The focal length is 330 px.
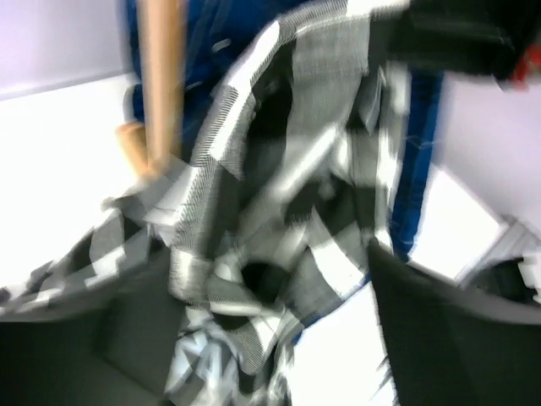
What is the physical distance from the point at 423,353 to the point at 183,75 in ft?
1.420

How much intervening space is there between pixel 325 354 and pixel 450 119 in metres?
0.588

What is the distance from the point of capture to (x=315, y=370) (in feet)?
1.489

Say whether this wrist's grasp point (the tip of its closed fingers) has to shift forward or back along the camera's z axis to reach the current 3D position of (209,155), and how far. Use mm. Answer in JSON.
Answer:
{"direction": "back", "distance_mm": 23}

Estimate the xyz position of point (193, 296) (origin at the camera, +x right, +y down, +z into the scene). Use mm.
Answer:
(-31, 35, 125)

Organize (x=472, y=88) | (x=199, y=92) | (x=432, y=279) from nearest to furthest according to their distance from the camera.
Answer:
(x=432, y=279) < (x=199, y=92) < (x=472, y=88)

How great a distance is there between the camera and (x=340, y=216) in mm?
181

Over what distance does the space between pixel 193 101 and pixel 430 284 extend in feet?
1.655

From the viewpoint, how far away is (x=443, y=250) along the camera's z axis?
0.633 meters

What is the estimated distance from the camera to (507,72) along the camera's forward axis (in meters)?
0.176

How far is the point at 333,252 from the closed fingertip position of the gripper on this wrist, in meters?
0.046

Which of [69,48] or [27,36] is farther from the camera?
[69,48]

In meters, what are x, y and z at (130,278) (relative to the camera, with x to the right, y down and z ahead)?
(-0.042, 0.022, 0.097)

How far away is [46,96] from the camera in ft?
1.965

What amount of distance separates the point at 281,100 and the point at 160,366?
5.12 inches

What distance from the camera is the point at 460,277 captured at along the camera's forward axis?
605mm

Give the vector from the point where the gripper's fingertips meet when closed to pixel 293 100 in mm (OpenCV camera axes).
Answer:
(9, -73, 24)

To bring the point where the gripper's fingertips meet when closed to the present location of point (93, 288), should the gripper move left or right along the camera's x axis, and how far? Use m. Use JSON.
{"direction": "left", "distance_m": 0.049}

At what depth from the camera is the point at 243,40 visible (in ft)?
1.327

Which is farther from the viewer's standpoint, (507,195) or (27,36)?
(507,195)

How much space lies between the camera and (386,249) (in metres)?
0.127

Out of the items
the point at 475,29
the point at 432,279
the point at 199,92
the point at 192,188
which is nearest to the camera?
the point at 432,279

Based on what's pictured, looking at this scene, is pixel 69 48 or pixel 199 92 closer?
pixel 199 92

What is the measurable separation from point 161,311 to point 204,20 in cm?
36.9

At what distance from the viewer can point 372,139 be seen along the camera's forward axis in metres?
0.180

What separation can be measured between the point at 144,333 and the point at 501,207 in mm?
847

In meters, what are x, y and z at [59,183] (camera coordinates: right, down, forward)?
(-0.336, -0.031, 0.510)
